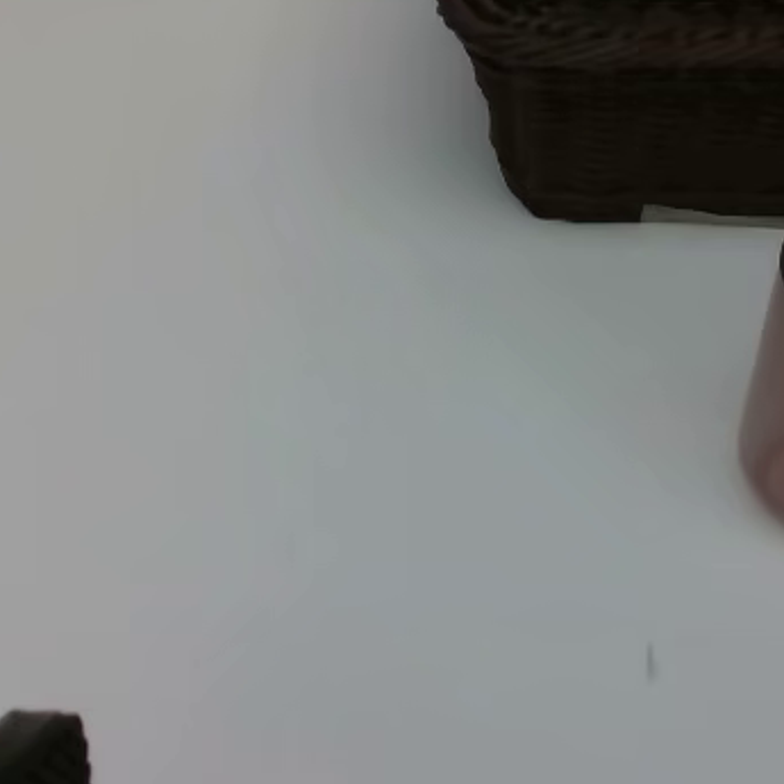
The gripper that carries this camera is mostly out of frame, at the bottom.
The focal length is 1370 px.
The dark brown basket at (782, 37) is positioned to the gripper's right.
The forward distance from the fingertips along the gripper's pointing direction to the dark brown basket is 0.368 m.
